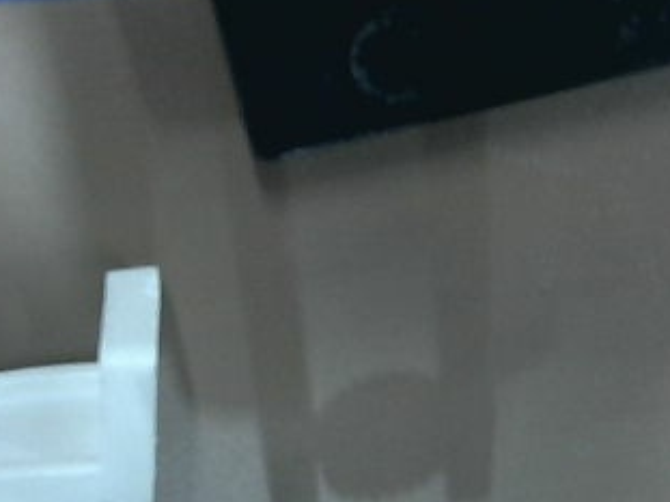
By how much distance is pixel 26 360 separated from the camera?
0.152 metres

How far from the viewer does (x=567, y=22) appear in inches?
5.15

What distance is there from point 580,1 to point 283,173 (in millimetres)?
47

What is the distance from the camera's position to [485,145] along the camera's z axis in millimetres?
148

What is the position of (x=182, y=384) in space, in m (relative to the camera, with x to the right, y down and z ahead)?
(-0.024, 0.021, 0.156)

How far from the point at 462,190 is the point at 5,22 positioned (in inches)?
2.70

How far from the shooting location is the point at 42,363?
0.499ft

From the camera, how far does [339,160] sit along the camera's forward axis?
14.6cm

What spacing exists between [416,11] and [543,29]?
17 millimetres

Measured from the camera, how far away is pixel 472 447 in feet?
0.550

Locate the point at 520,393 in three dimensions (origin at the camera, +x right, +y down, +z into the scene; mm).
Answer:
(31, 23, 165)

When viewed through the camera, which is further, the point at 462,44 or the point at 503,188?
the point at 503,188

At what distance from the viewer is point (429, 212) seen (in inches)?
5.94

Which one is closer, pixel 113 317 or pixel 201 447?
pixel 113 317

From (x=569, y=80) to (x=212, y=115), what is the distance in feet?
0.162

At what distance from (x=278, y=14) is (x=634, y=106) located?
56 mm

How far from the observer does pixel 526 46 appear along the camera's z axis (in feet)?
0.431

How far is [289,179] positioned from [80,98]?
0.031 m

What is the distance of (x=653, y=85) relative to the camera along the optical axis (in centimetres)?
14.7

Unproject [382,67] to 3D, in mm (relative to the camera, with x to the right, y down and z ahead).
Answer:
(6, -24, 130)
